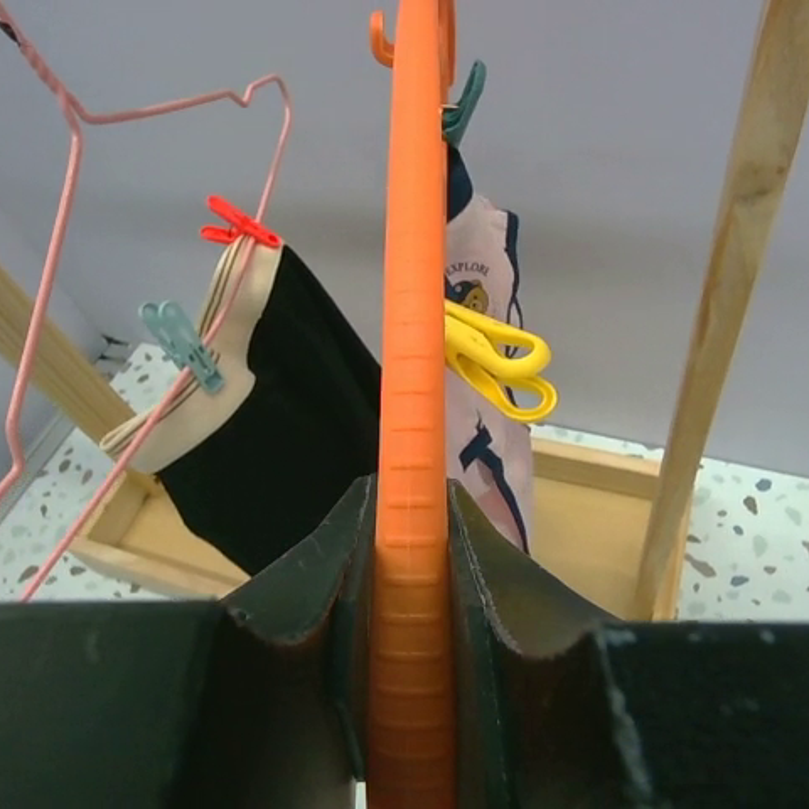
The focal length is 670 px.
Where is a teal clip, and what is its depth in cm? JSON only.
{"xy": [164, 319], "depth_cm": 34.9}
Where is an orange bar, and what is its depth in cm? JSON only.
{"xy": [412, 673], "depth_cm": 10.3}
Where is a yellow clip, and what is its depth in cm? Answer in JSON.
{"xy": [476, 337], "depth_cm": 20.4}
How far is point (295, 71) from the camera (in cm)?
48.1
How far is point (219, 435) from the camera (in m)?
0.410
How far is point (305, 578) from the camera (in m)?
0.088
